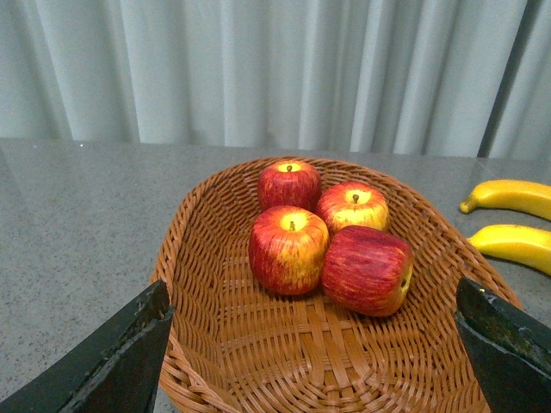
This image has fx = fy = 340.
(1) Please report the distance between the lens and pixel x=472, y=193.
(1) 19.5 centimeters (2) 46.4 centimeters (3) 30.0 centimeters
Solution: 2
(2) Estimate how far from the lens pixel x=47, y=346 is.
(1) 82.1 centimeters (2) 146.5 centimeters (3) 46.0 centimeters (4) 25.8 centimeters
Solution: 4
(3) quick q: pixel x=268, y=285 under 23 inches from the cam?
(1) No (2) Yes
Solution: 2
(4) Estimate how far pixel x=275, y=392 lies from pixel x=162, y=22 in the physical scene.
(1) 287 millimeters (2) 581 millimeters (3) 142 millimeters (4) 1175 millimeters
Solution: 2
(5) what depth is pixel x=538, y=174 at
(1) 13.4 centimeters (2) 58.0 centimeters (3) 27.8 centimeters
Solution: 2
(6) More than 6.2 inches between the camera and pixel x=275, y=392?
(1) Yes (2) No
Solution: 1
